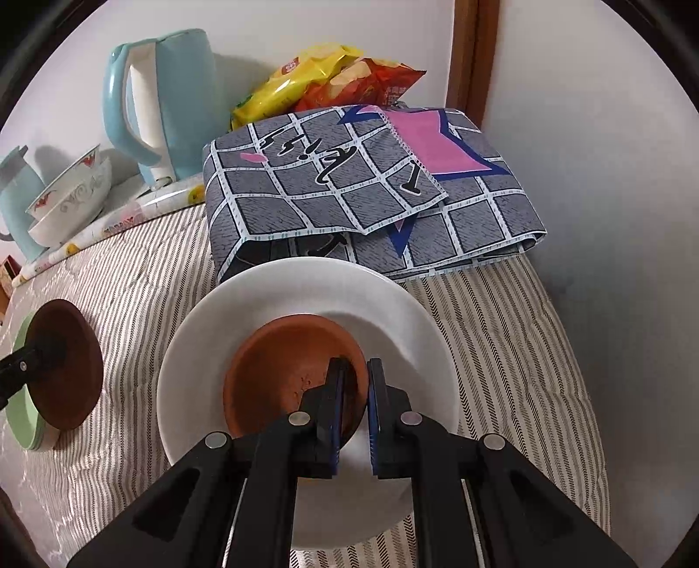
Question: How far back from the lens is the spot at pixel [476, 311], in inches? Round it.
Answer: I'd say 7 in.

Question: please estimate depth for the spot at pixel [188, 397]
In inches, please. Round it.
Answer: I'd say 4 in.

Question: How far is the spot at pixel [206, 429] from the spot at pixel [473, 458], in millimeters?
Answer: About 107 mm apart.

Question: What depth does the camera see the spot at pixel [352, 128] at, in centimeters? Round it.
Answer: The spot at pixel [352, 128] sits about 20 cm away.

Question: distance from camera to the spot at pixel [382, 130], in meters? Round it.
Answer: It's roughly 0.19 m from the lens.

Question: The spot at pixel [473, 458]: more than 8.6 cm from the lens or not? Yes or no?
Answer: No.

